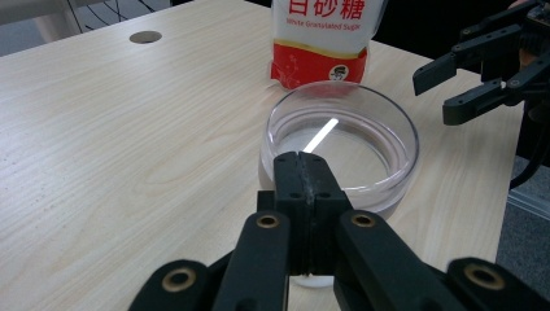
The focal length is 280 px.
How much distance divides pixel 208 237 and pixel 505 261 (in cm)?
96.5

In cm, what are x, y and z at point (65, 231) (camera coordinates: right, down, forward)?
(-15.8, 5.7, 21.0)

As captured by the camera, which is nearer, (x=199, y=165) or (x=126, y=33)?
(x=199, y=165)

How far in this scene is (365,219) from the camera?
2.91 inches

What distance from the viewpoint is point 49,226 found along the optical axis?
212 millimetres

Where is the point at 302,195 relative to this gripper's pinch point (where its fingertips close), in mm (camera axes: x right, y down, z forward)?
(-1, 4, -30)

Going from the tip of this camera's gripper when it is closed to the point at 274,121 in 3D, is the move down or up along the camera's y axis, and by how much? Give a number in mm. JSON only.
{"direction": "up", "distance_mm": 27}

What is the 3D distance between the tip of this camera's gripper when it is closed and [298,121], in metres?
0.06

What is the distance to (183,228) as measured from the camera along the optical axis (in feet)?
0.71

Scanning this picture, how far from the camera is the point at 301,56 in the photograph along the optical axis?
31.6 centimetres

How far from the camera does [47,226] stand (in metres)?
0.21

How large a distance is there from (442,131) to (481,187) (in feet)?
0.26

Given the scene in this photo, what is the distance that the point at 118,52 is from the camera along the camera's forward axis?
40.8 centimetres

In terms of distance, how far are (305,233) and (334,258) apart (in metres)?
0.01

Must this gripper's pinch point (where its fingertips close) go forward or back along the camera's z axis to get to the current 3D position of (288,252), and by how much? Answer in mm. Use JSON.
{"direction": "back", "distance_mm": 49}

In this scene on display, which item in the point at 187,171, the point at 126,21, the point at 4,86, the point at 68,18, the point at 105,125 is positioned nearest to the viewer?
the point at 187,171

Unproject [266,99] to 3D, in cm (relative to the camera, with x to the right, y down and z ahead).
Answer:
(-1.1, -7.0, 34.7)

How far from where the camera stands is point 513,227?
889 millimetres

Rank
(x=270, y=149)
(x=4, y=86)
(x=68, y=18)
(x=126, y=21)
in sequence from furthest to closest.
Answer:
1. (x=68, y=18)
2. (x=126, y=21)
3. (x=4, y=86)
4. (x=270, y=149)

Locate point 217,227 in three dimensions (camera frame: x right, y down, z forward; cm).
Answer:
(-4.5, 5.6, 22.1)

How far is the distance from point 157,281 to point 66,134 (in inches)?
11.78

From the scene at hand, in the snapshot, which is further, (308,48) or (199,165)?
(308,48)

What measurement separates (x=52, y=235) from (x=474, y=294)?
258 millimetres

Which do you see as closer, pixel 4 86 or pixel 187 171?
pixel 187 171

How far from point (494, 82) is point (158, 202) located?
299 millimetres

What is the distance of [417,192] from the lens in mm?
255

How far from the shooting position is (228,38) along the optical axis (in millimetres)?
465
